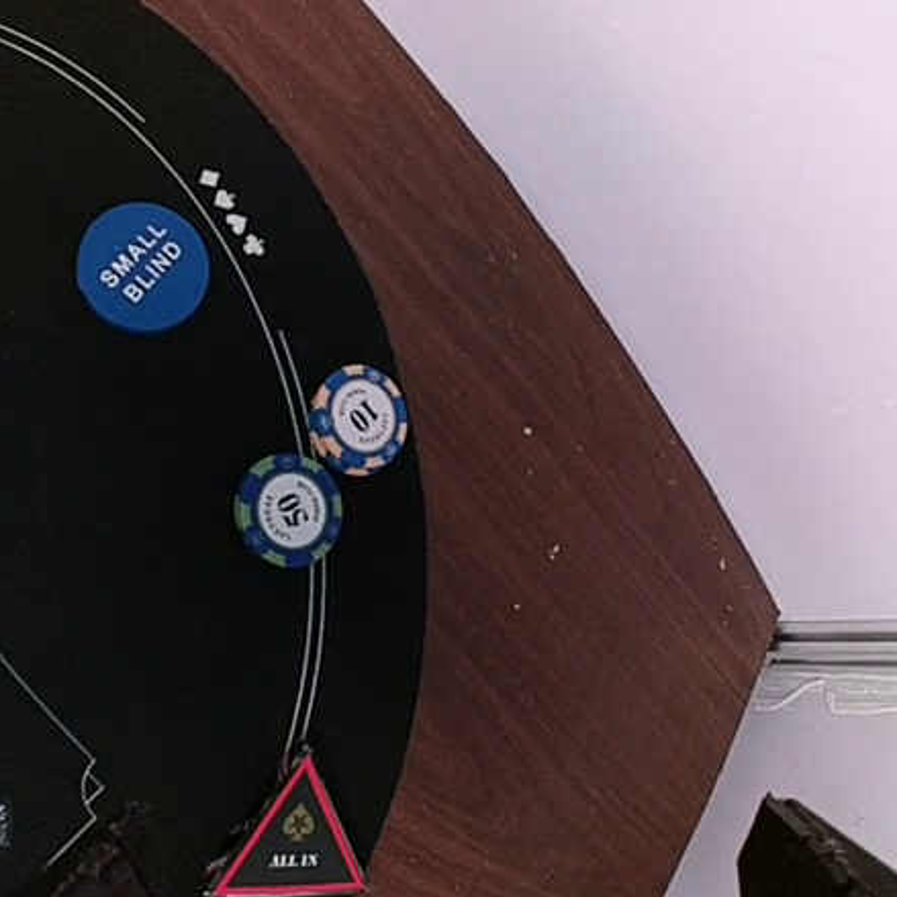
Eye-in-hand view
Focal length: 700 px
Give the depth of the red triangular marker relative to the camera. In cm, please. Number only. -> 21.8
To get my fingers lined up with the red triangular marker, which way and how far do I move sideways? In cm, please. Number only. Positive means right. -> -5.5
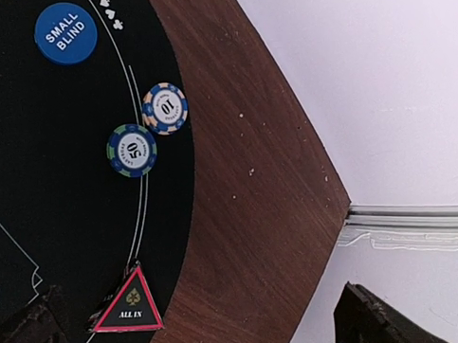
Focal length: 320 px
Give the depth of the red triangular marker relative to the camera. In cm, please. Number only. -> 21.5
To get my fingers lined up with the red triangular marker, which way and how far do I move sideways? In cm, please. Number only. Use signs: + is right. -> -5.4
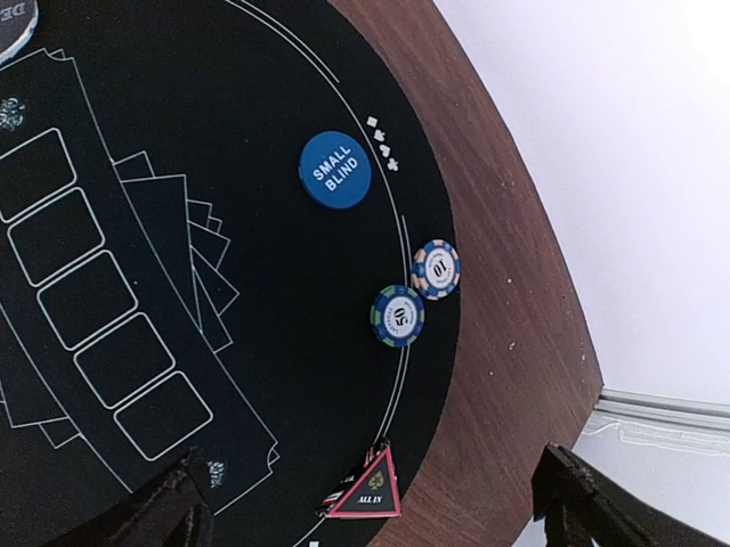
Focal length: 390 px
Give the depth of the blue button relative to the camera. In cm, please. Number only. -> 22.8
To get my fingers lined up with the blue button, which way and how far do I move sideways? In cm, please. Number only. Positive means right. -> -2.3
